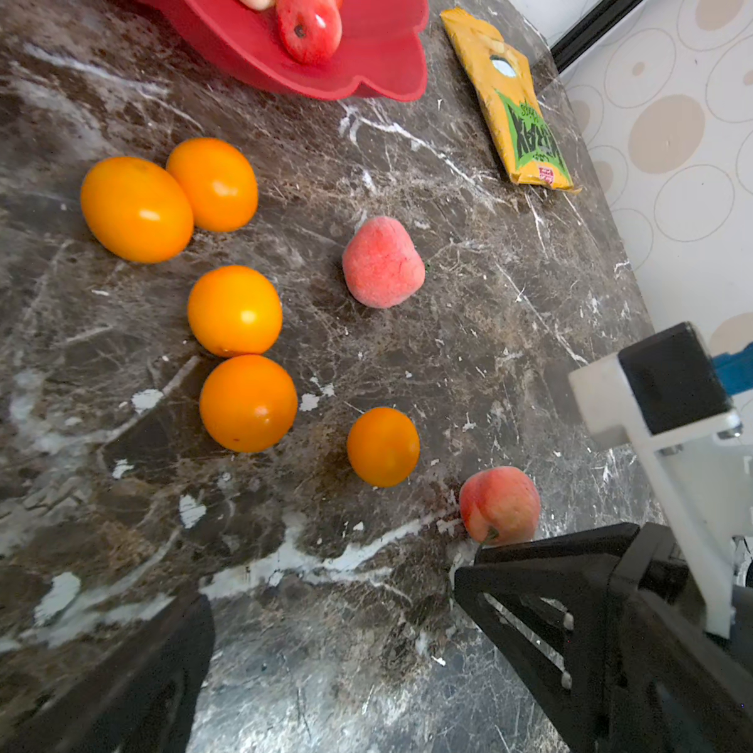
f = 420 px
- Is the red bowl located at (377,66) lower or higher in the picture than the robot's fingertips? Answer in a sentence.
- In the picture, the red bowl located at (377,66) appears higher than the robot's fingertips.
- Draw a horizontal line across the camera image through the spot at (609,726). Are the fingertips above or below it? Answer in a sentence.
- The fingertips appear above the spot at (609,726) in the camera image.
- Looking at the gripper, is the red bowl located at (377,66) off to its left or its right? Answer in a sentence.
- From the hand's current position, the red bowl is to the left.
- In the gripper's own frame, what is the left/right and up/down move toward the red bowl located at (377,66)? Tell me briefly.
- You'd move 2.2 cm left and 12.8 cm up.
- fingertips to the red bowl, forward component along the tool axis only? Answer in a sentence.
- In the pointing direction, the distance still to close between the jaws and the red bowl is 24.1 cm.
